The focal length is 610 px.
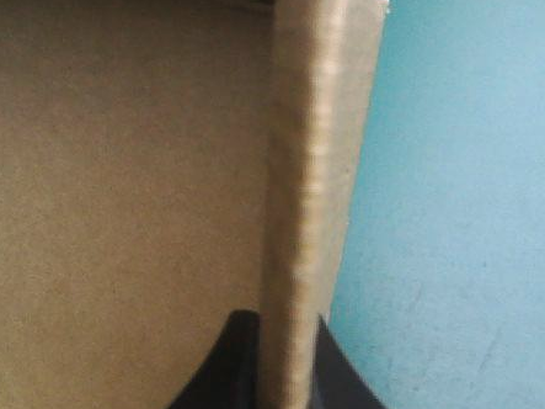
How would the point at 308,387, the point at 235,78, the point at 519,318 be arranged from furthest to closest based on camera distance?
the point at 519,318 → the point at 235,78 → the point at 308,387

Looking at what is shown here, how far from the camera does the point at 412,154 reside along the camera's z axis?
386 mm

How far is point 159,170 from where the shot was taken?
0.595 ft

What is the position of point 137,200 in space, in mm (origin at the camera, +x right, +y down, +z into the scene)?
(-41, -1, 184)

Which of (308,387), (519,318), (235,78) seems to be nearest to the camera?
(308,387)

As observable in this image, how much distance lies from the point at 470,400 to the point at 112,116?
252 mm

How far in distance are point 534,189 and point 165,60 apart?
0.271 metres

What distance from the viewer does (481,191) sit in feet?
1.218

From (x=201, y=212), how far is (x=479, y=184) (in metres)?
0.243

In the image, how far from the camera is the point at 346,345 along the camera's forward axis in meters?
0.349

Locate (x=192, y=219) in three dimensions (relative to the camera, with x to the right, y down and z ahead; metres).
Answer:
(-0.024, 0.005, 0.182)

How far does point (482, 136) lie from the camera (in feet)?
1.260

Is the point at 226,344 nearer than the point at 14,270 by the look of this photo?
Yes

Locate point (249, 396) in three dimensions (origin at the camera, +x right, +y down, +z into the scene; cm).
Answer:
(-0.3, 2.8, 8.8)

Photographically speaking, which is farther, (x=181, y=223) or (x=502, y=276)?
(x=502, y=276)

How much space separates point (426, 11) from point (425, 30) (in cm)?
1.5

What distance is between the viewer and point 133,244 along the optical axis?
0.609 feet

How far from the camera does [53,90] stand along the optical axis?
0.599 ft

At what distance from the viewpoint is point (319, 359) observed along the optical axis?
0.321ft

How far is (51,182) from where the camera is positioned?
0.614ft

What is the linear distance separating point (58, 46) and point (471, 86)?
11.51 inches

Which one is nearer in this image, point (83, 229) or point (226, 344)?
point (226, 344)

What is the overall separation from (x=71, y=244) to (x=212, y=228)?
0.148 ft
